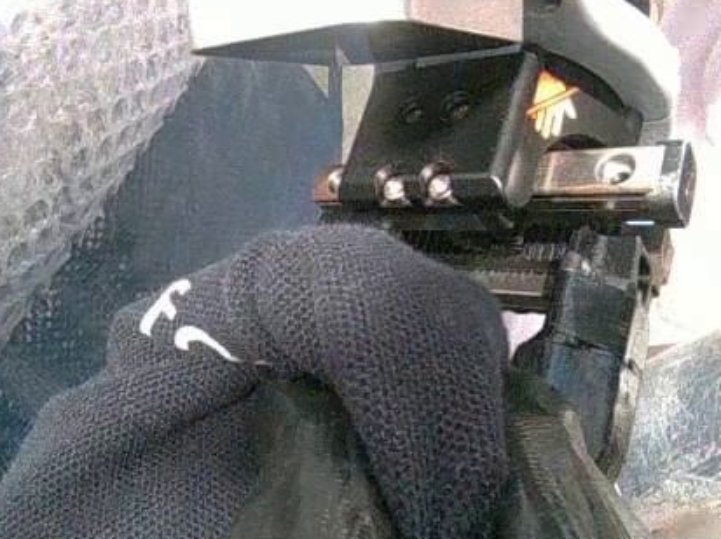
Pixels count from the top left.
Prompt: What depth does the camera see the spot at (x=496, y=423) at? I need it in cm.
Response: 6.8

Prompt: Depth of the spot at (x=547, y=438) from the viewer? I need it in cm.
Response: 7.1

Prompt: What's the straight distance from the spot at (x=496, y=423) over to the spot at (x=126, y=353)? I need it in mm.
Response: 57

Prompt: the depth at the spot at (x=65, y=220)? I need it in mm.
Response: 178

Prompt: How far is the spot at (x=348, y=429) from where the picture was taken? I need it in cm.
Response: 7.3

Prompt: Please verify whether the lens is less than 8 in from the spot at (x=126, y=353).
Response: Yes

